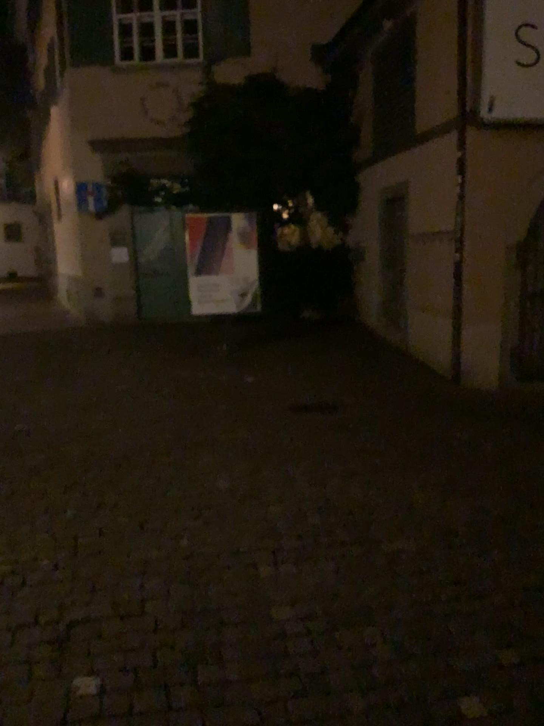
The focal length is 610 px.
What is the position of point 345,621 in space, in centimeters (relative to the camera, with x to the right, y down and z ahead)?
(31, 110, 254)

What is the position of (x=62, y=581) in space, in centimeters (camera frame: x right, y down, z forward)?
(-93, 101, 274)

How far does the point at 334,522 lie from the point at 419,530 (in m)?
0.47

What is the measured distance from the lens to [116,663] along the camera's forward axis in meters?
2.22

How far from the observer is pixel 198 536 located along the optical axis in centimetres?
322

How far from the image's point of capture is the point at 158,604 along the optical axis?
2.60 m

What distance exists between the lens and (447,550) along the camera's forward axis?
3.15 m

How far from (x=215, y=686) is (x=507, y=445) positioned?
3407mm

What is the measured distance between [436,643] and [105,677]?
1262 mm

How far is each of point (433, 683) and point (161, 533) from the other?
5.17 ft

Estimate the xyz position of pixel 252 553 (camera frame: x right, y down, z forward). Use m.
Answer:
(-0.09, 0.99, 3.07)

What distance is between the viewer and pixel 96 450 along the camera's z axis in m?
4.50

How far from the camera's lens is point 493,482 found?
4.07 metres

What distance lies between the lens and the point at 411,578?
2.88m

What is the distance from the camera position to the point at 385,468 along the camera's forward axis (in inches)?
170

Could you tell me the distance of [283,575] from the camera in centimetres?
287

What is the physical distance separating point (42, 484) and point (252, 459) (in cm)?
142
